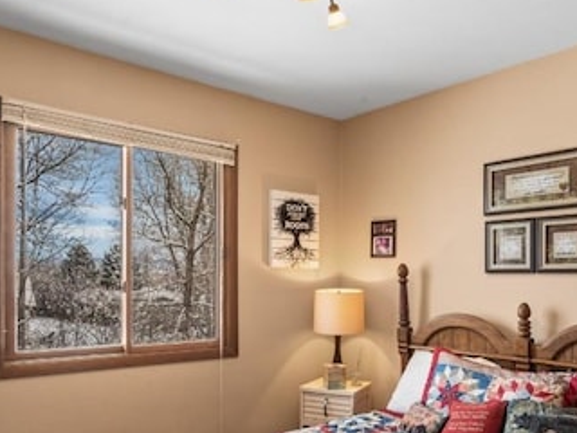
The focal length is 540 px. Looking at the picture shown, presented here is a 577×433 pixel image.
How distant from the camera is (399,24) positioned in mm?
2655

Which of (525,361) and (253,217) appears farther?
(253,217)

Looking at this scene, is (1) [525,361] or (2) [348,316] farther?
(2) [348,316]

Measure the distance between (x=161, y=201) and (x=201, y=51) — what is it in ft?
2.94

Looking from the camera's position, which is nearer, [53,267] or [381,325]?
[53,267]

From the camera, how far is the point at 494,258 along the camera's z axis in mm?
3029

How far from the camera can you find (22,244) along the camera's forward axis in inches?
112

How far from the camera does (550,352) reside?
2622 millimetres

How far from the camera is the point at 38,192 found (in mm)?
2932

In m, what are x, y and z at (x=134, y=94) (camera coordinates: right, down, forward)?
(-0.86, -0.67, 3.23)

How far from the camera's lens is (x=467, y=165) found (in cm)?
325

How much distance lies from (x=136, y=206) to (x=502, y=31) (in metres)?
2.17

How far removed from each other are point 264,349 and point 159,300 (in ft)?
2.57

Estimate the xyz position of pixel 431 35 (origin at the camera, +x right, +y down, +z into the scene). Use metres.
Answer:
(0.72, -0.89, 2.75)

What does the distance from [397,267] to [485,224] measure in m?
0.72

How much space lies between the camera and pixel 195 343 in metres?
3.33

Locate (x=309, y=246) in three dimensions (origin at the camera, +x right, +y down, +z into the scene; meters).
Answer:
(0.16, 0.23, 3.91)

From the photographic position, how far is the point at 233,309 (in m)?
3.48

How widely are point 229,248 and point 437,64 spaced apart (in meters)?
1.66

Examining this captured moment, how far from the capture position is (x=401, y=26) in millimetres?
2672

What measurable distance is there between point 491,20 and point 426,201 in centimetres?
121
